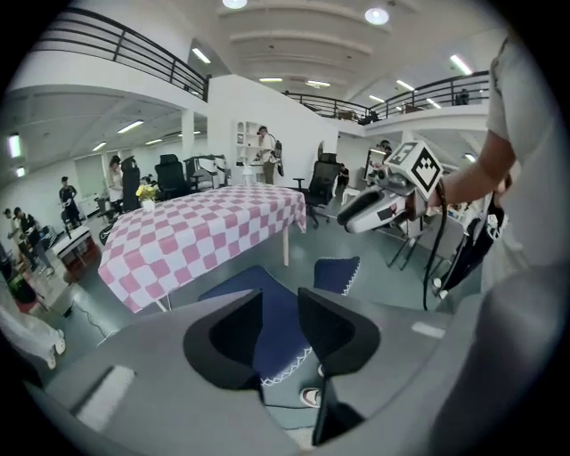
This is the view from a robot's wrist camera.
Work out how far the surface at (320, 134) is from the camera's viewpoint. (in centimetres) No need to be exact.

328 centimetres

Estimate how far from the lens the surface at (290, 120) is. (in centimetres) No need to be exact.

310 centimetres

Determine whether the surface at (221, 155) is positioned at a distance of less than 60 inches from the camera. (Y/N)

N

